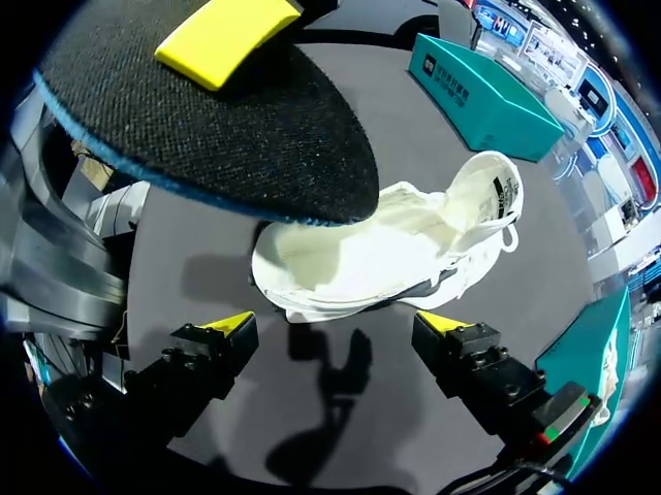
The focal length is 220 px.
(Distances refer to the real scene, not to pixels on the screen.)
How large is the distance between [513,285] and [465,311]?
0.111 meters

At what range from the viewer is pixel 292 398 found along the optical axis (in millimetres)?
184

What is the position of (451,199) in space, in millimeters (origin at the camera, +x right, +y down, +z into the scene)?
(97, -32, 163)

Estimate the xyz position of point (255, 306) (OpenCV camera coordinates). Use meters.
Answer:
(-0.089, 0.077, 0.224)

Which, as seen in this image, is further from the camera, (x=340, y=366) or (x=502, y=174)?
(x=340, y=366)

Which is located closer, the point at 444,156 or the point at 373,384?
the point at 373,384

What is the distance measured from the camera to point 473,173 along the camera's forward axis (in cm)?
13.1

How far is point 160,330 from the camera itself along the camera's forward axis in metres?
0.197

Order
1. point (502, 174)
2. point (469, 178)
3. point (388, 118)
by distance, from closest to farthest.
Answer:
point (502, 174) < point (469, 178) < point (388, 118)

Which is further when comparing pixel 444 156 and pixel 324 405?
pixel 444 156

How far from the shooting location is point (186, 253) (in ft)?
0.795

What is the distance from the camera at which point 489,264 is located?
0.690 ft

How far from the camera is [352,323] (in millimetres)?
224

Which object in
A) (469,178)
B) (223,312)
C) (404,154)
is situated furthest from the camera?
(404,154)

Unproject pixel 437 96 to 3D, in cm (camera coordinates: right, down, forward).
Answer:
(24.7, -34.3, 40.7)

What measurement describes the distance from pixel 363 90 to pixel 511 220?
0.454 meters

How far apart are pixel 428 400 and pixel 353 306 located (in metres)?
0.171

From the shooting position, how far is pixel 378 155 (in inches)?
12.77

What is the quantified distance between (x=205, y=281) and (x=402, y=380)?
0.258 m

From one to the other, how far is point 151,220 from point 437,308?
43.1 centimetres

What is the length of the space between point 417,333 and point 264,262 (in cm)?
9.9

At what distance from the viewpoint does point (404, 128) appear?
36.1 centimetres

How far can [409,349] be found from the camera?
0.698 ft
